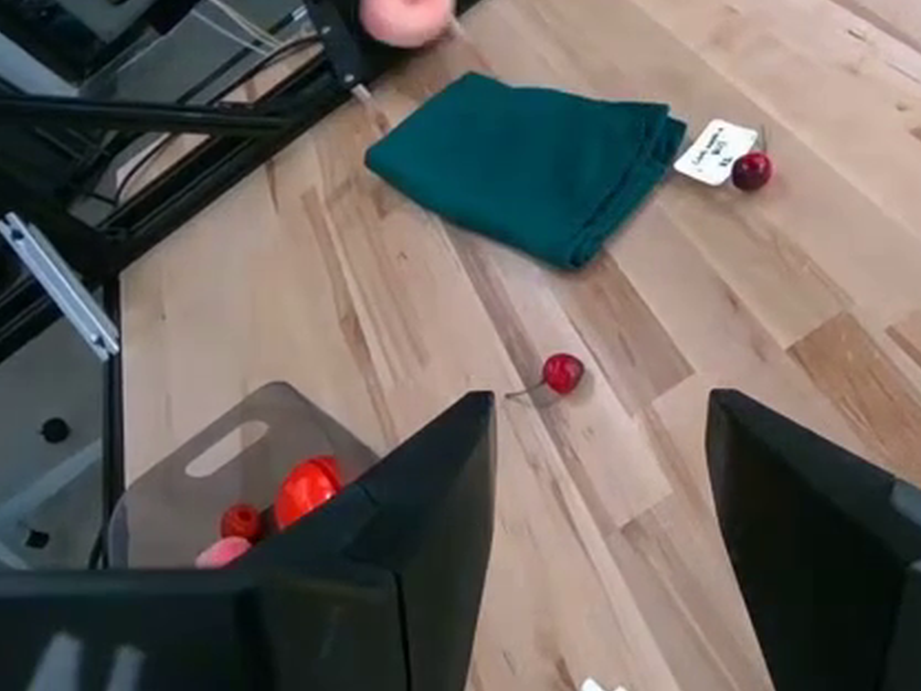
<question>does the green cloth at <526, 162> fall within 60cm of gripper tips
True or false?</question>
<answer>true</answer>
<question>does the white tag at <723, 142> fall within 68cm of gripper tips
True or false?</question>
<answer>true</answer>
